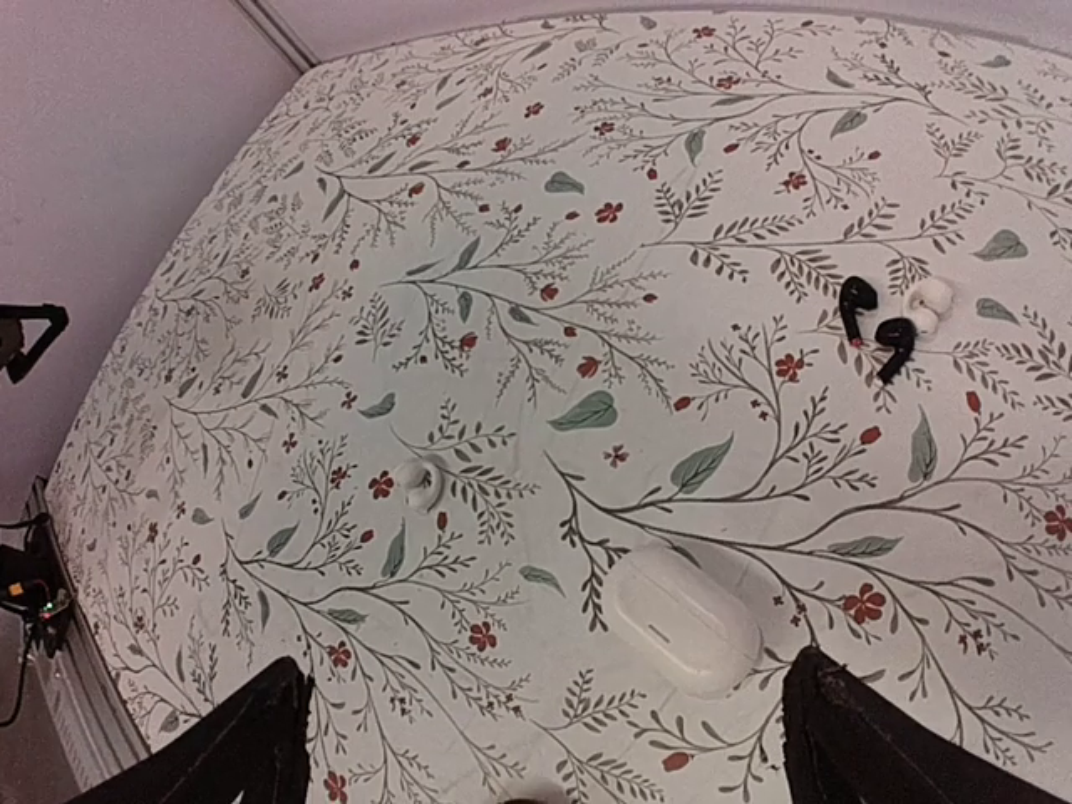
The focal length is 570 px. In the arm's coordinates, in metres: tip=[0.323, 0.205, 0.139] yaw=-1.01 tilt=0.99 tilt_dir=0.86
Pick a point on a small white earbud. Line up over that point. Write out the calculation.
Small white earbud: at (419, 476)
Going straight down, the gripper lands at: (672, 677)
Error right in the image ~ -0.123 m
Error up in the image ~ 0.102 m
Image right, in the arm's axes = (cos(yaw), sin(yaw)) = (cos(-1.01), sin(-1.01)) = (0.532, -0.847)
Image up, in the arm's axes = (-sin(yaw), cos(yaw)) = (0.847, 0.532)
Move = error right * image right + error up * image up = -0.123 * (0.532, -0.847) + 0.102 * (0.847, 0.532) = (0.021, 0.158) m
New position = tip + move = (0.323, 0.205) + (0.021, 0.158) = (0.344, 0.363) m
Length of the move = sqrt(0.021**2 + 0.158**2) = 0.159 m
Lined up before the move (within 0.02 m)? 0.159 >= 0.02, so no
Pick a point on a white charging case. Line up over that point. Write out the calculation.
White charging case: at (667, 610)
Going straight down, the gripper lands at: (672, 677)
Error right in the image ~ 0.000 m
Error up in the image ~ 0.025 m
Image right, in the arm's axes = (cos(yaw), sin(yaw)) = (cos(-1.01), sin(-1.01)) = (0.532, -0.847)
Image up, in the arm's axes = (-sin(yaw), cos(yaw)) = (0.847, 0.532)
Move = error right * image right + error up * image up = 0.000 * (0.532, -0.847) + 0.025 * (0.847, 0.532) = (0.021, 0.013) m
New position = tip + move = (0.323, 0.205) + (0.021, 0.013) = (0.344, 0.218) m
Length of the move = sqrt(0.021**2 + 0.013**2) = 0.025 m
Lined up before the move (within 0.02 m)? 0.025 >= 0.02, so no
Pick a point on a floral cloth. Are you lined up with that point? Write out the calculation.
Floral cloth: at (538, 258)
Going straight down, the gripper lands at: (672, 677)
Error right in the image ~ -0.056 m
Error up in the image ~ 0.224 m
Image right, in the arm's axes = (cos(yaw), sin(yaw)) = (cos(-1.01), sin(-1.01)) = (0.532, -0.847)
Image up, in the arm's axes = (-sin(yaw), cos(yaw)) = (0.847, 0.532)
Move = error right * image right + error up * image up = -0.056 * (0.532, -0.847) + 0.224 * (0.847, 0.532) = (0.160, 0.167) m
New position = tip + move = (0.323, 0.205) + (0.160, 0.167) = (0.483, 0.372) m
Length of the move = sqrt(0.160**2 + 0.167**2) = 0.231 m
Lined up (within 0.02 m)? 0.231 >= 0.02, so no
